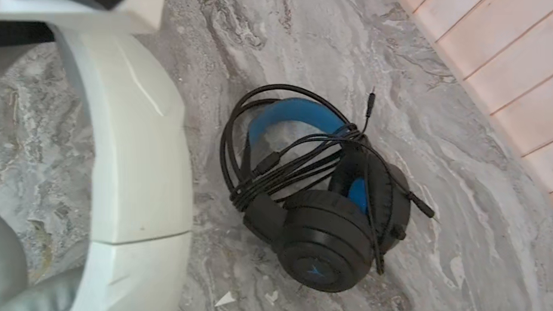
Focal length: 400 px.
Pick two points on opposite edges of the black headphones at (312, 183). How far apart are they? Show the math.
Real span ≈ 15.4 cm
Edge pixels: (243, 218), (377, 151)
Span in pixels = sqrt((377 - 243)^2 + (218 - 151)^2) = 150 px
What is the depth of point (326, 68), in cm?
56.9
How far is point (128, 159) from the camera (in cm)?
12.4
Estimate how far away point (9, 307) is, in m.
0.13
